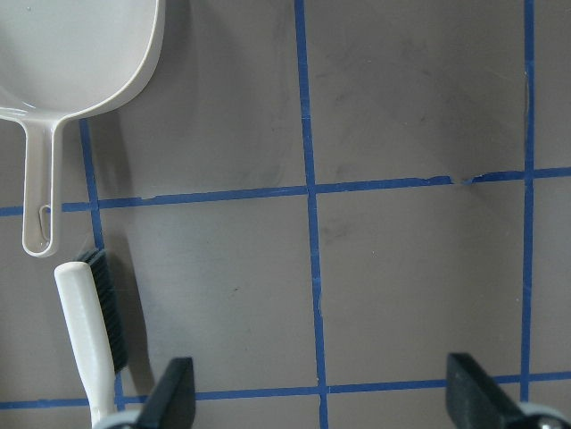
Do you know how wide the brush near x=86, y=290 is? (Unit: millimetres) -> Something like 55 mm.
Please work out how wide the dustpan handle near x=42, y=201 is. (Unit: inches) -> It measures about 1.3 in.
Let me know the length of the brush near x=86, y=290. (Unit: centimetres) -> It measures roughly 16.0 cm.
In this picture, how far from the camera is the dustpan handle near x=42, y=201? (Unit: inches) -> Looks like 15.6 in.
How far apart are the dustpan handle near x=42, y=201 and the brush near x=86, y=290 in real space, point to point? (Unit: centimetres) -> They're about 9.8 cm apart.
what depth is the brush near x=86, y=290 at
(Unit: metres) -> Looks like 0.422 m.
